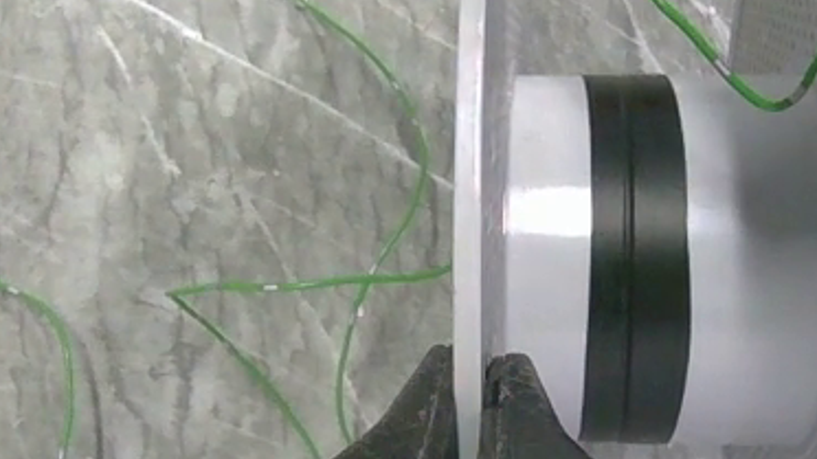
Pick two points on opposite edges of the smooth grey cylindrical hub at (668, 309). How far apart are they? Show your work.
Physical size ≈ 7.1 cm
Opposite edges: (663, 441), (678, 79)
Size in the image = sqrt((678 - 663)^2 + (441 - 79)^2) = 362 px
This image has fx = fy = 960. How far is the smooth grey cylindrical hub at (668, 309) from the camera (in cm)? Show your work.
Depth = focal length * physical size / size in the image = 960 * 7.1 / 362 = 18.8 cm
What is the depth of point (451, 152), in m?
0.31
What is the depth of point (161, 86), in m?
0.28
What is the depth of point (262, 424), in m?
0.28
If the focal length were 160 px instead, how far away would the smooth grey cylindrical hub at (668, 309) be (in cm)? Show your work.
Depth = focal length * physical size / size in the image = 160 * 7.1 / 362 = 3.1 cm
